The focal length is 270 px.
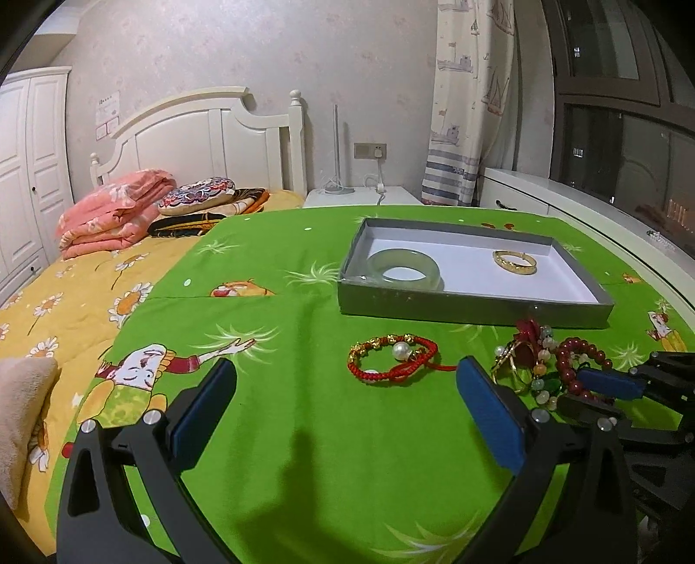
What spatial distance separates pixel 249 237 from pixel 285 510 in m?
0.382

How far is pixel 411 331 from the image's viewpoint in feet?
0.711

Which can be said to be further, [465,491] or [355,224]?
[355,224]

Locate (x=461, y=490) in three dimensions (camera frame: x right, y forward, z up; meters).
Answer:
(0.063, 0.104, -0.112)

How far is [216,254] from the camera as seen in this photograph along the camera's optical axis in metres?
0.358

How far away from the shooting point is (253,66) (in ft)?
3.336

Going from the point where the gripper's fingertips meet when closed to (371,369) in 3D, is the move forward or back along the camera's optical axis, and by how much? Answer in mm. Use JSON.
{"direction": "forward", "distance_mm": 54}

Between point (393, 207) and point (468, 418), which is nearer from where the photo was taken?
point (468, 418)

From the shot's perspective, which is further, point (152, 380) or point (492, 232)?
point (492, 232)

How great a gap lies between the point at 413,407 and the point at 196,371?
163 millimetres

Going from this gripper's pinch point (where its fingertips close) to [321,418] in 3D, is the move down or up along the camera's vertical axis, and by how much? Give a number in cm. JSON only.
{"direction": "down", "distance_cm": 4.8}

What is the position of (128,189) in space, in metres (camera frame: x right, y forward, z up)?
(-1.033, 0.896, 0.453)

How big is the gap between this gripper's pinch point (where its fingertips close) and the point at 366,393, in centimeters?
5.4

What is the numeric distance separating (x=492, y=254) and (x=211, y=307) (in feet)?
1.128

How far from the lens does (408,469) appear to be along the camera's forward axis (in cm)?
12.0

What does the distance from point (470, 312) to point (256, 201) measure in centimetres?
117.2

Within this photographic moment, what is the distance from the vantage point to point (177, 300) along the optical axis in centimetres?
26.0

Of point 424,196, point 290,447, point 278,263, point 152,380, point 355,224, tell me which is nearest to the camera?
point 290,447

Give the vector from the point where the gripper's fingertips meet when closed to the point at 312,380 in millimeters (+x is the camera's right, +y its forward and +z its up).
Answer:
(-23, 47, -31)

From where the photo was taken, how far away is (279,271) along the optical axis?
30.6 centimetres

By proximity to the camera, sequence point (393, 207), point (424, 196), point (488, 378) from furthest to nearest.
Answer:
1. point (424, 196)
2. point (393, 207)
3. point (488, 378)

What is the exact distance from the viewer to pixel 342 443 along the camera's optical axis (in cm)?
13.7

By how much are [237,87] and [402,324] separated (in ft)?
4.825

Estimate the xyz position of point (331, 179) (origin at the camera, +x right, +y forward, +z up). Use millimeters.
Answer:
(-86, 1398, 581)

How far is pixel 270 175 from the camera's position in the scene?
1329 millimetres

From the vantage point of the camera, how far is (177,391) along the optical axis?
0.162 metres

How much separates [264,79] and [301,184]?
0.653 metres
